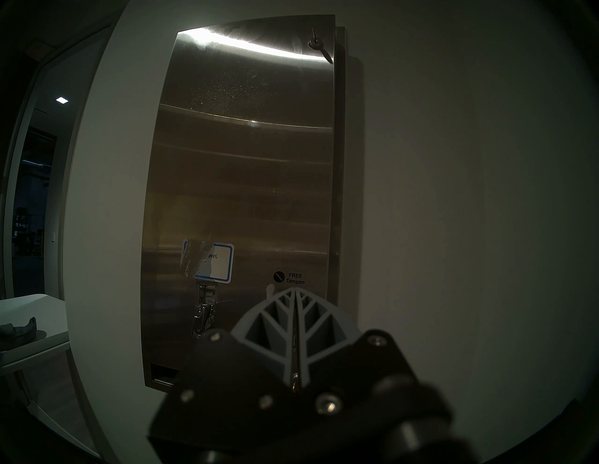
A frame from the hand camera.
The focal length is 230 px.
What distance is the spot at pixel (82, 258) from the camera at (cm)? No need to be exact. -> That's 43 centimeters.
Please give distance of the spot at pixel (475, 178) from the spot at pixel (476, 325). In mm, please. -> It comes to 254 millimeters.
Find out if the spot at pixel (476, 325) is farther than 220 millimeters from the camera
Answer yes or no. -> yes
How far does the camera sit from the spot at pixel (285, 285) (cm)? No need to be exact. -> Approximately 32 centimeters.
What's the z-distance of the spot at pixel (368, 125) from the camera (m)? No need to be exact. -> The depth is 0.38 meters.
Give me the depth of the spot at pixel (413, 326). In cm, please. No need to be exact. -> 35 centimeters, roughly.
